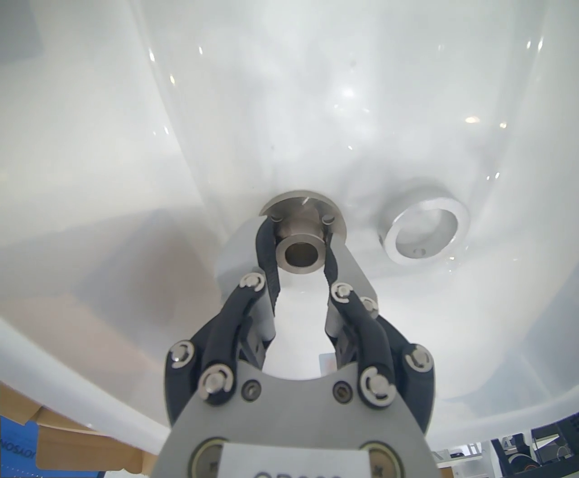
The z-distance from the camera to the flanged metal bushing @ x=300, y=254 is 12.6 centimeters.
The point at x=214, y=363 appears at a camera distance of 6.8 centimeters.
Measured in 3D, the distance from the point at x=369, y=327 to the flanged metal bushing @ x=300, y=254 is 5.9 centimeters.
